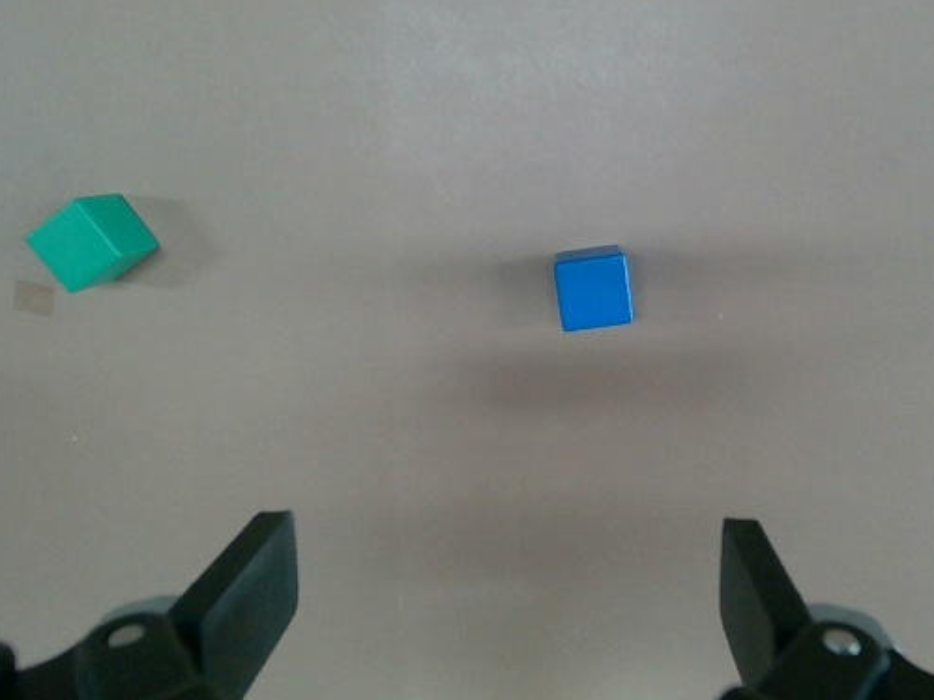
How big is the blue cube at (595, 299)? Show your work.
Real span ≈ 5.5 cm
Edges: (588, 250), (599, 328)
Span in pixels = √((599 - 588)² + (328 - 250)²) = 79 px
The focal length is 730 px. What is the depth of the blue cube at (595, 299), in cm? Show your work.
Depth = focal length · real span / span in pixels = 730 · 5.5 / 79 = 50.8 cm
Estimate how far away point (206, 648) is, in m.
0.115
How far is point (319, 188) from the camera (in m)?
0.538
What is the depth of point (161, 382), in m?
0.566
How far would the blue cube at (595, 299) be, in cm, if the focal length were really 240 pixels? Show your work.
Depth = focal length · real span / span in pixels = 240 · 5.5 / 79 = 16.7 cm
